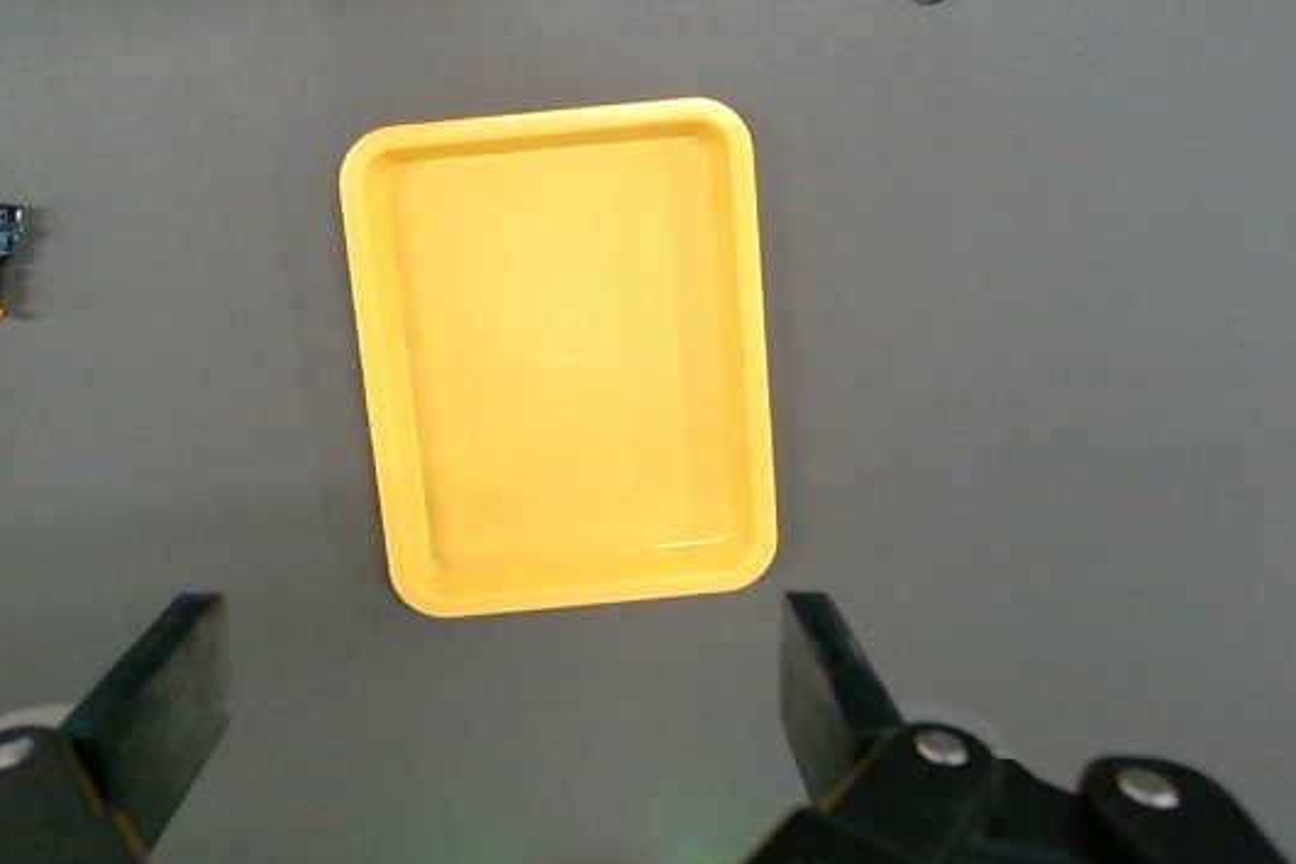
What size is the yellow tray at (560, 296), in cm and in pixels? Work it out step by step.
Actual span: about 33.5 cm
Edge pixels: (541, 112), (586, 600)
Span in pixels = sqrt((586 - 541)^2 + (600 - 112)^2) = 490 px
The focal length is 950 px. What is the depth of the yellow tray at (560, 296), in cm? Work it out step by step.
Depth = focal length * actual span / span in pixels = 950 * 33.5 / 490 = 64.9 cm
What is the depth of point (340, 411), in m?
0.660
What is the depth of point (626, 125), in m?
0.604
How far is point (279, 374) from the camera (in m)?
0.657
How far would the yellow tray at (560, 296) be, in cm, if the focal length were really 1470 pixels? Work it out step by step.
Depth = focal length * actual span / span in pixels = 1470 * 33.5 / 490 = 100.5 cm
